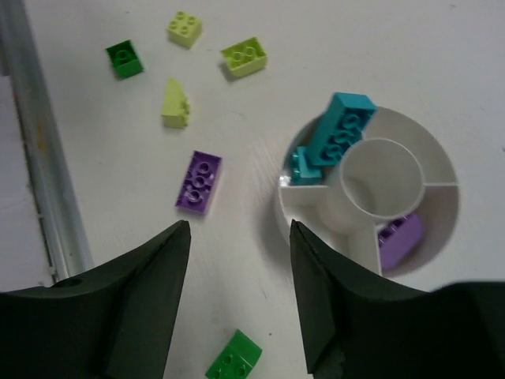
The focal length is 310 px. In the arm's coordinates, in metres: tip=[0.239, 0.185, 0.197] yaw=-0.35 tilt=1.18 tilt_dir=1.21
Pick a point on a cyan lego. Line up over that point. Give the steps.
Cyan lego: pixel (349, 112)
Where the gripper would land: (240, 259)
Offset right in the image ≈ 0.085 m
Offset up in the image ≈ 0.106 m
Image right, in the arm's axes = (cos(yaw), sin(yaw)) = (cos(-0.35), sin(-0.35)) = (0.939, -0.343)
Image up, in the arm's axes = (-sin(yaw), cos(yaw)) = (0.343, 0.939)
Move = offset right × image right + offset up × image up = 0.085 × (0.939, -0.343) + 0.106 × (0.343, 0.939) = (0.116, 0.070) m
New position = tip + move = (0.239, 0.185) + (0.116, 0.070) = (0.355, 0.255) m
Length of the move = √(0.116² + 0.070²) = 0.135 m
Lined up already (within 0.02 m)? 0.135 ≥ 0.02, so no
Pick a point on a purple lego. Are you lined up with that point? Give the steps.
Purple lego: pixel (200, 181)
Where the gripper would land: (240, 259)
Offset right in the image ≈ -0.044 m
Offset up in the image ≈ 0.080 m
Image right, in the arm's axes = (cos(yaw), sin(yaw)) = (cos(-0.35), sin(-0.35)) = (0.939, -0.343)
Image up, in the arm's axes = (-sin(yaw), cos(yaw)) = (0.343, 0.939)
Move = offset right × image right + offset up × image up = -0.044 × (0.939, -0.343) + 0.080 × (0.343, 0.939) = (-0.014, 0.090) m
New position = tip + move = (0.239, 0.185) + (-0.014, 0.090) = (0.225, 0.275) m
Length of the move = √((-0.014)² + 0.090²) = 0.091 m
Lined up (within 0.02 m)? 0.091 ≥ 0.02, so no
